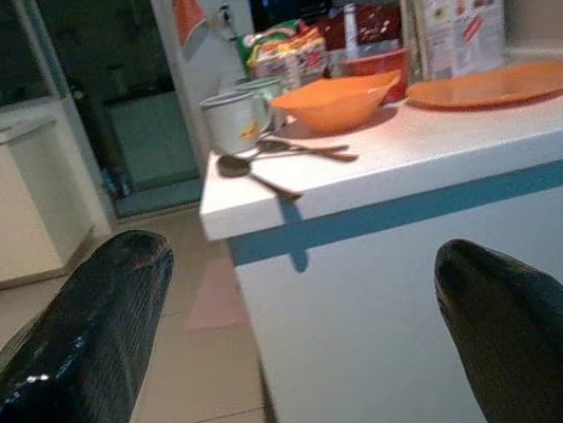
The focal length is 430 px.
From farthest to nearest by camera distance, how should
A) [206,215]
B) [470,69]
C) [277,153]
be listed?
1. [470,69]
2. [277,153]
3. [206,215]

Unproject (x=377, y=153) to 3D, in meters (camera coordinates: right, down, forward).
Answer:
(0.111, -0.066, 0.494)

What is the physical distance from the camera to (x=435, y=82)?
0.72 meters

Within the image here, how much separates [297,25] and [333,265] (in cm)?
57.4

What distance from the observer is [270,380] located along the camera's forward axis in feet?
1.78

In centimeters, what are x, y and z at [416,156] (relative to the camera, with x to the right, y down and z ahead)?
(14.2, -5.8, 45.3)

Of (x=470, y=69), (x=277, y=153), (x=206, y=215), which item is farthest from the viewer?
(x=470, y=69)

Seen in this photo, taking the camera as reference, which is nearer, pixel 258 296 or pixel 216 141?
pixel 258 296

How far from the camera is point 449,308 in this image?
97 millimetres

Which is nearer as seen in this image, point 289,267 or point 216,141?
point 289,267

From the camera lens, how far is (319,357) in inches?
21.12

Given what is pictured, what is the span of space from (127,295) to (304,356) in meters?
0.49

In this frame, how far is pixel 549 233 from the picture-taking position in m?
0.50

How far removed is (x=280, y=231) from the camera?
1.523 feet

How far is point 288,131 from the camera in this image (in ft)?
2.27

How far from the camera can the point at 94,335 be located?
6.2 centimetres

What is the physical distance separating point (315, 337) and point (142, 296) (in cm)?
46.9

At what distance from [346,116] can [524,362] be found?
0.55 m

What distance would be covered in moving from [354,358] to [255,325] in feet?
0.45

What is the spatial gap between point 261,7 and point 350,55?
0.918 ft

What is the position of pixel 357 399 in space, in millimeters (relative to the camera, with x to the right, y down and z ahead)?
(102, 251, 572)

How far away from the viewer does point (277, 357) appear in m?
0.53

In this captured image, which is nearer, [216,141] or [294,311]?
[294,311]
